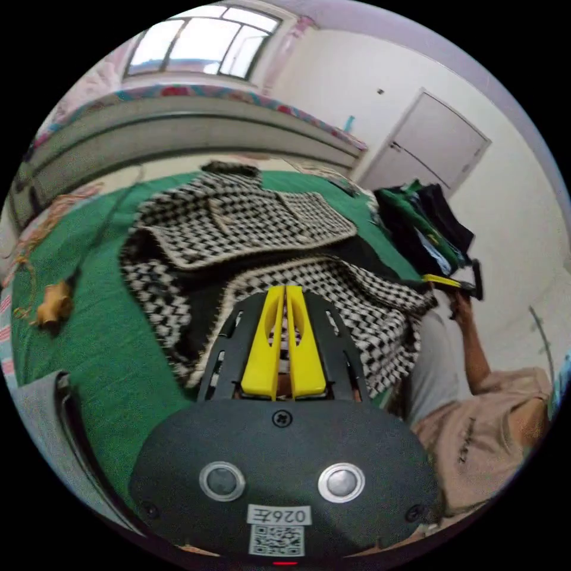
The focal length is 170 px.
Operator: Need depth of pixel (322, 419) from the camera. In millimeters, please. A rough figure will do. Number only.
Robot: 46
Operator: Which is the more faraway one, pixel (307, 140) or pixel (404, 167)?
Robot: pixel (404, 167)
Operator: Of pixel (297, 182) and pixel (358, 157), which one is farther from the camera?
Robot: pixel (358, 157)
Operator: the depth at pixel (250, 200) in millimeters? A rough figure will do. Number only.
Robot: 403
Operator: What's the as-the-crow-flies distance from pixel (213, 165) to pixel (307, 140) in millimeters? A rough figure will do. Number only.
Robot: 1508
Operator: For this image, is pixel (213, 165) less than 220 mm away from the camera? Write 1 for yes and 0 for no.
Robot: 0
